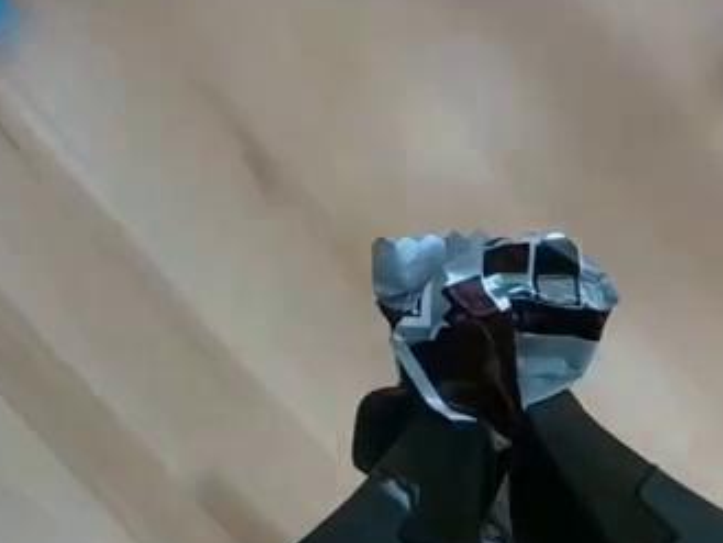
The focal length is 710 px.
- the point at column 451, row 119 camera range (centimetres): 17.8
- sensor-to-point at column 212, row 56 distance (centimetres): 19.2
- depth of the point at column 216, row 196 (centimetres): 19.9
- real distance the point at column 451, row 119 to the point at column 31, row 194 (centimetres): 12.2
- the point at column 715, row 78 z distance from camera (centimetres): 16.0
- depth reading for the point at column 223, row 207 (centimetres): 19.9
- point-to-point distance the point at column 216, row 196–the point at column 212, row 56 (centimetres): 3.6
